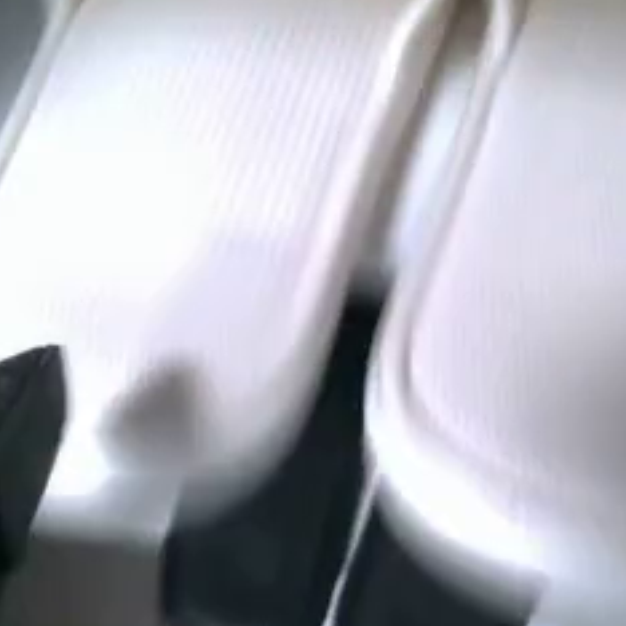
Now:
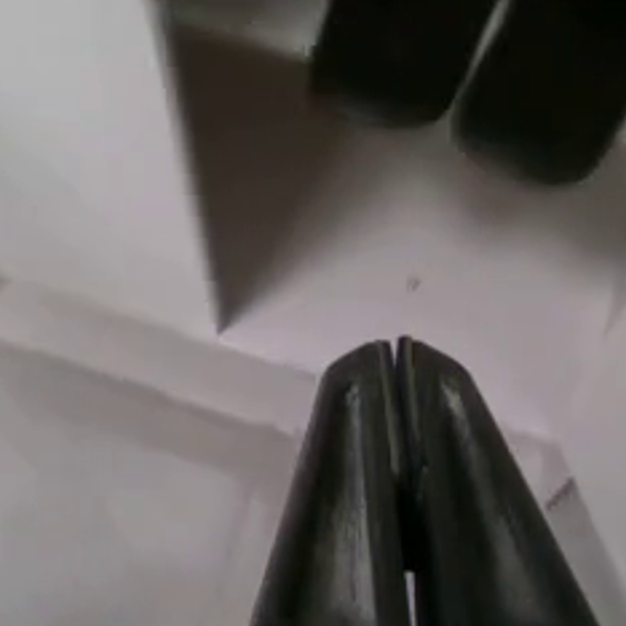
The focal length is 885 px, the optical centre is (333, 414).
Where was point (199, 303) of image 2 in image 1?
out of view
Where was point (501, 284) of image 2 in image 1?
hidden
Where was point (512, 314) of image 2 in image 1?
out of view
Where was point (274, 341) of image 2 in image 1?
out of view
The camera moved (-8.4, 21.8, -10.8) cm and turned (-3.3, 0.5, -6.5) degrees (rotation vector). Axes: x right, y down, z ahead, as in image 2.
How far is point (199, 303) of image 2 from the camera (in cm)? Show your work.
In image 1: out of view, so can't triangulate
Estimated depth ≈ 65.3 cm
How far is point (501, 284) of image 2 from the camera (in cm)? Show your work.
In image 1: hidden, so can't triangulate
Estimated depth ≈ 74.9 cm
